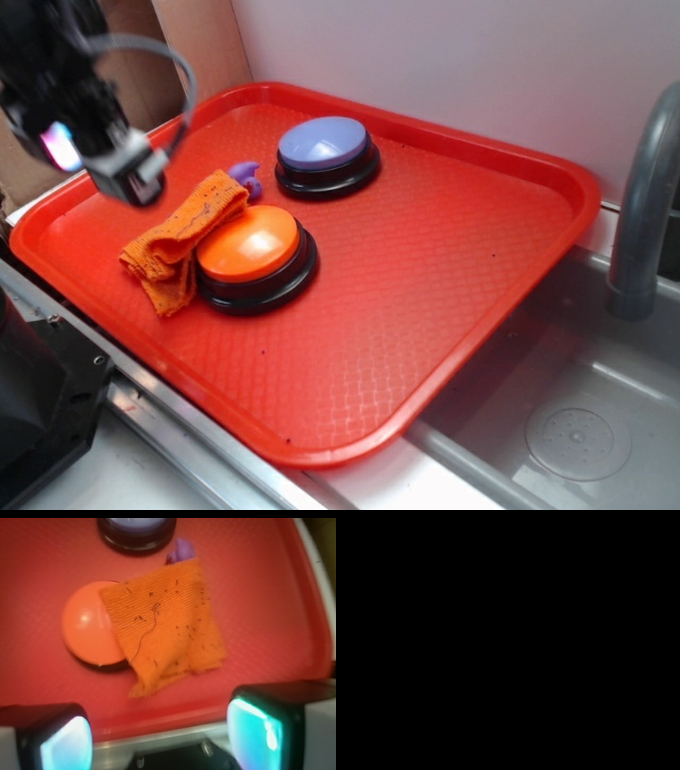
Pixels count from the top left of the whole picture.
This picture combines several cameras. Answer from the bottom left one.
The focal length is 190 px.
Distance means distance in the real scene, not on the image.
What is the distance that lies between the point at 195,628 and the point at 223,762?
0.120m

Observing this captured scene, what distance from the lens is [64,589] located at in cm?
18.7

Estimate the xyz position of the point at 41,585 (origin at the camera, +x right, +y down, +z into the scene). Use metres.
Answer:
(-0.133, -0.062, 0.184)

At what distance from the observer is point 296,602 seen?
0.222 meters

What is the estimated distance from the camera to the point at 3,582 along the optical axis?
0.587 ft

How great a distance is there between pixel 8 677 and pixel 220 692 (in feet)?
0.701

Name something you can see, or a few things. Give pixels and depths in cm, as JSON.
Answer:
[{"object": "orange button", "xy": [86, 629], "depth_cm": 15.0}, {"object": "small orange woven cloth", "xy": [165, 625], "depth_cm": 15.1}, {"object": "purple button", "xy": [136, 524], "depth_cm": 18.2}, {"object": "red tray", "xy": [36, 566], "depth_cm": 18.7}]

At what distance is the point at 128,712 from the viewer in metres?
0.176

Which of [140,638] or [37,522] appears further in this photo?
[37,522]

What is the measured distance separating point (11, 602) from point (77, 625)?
0.097 meters

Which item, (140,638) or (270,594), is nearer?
(140,638)

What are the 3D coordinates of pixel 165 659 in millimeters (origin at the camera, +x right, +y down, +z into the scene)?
(-2, 12, 144)

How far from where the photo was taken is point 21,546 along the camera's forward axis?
18.7cm

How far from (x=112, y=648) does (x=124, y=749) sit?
3.84 inches

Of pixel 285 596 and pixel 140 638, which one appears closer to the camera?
pixel 140 638

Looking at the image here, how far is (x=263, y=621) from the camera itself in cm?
21.1

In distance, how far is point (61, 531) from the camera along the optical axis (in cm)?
19.6

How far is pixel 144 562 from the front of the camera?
0.203m
